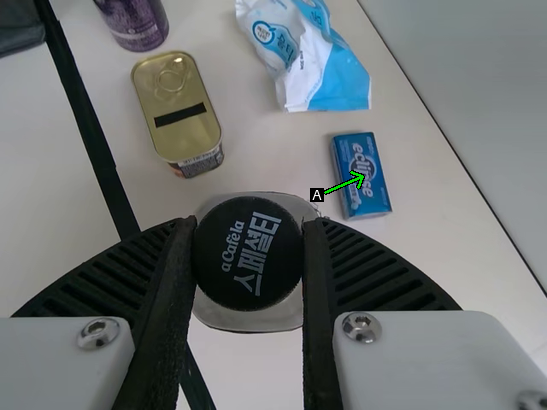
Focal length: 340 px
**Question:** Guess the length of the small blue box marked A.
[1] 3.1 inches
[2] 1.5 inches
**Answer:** 1

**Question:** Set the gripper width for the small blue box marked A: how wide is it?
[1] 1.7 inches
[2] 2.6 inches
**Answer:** 1

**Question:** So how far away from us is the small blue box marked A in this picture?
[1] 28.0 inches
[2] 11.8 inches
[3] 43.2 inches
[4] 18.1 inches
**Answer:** 2

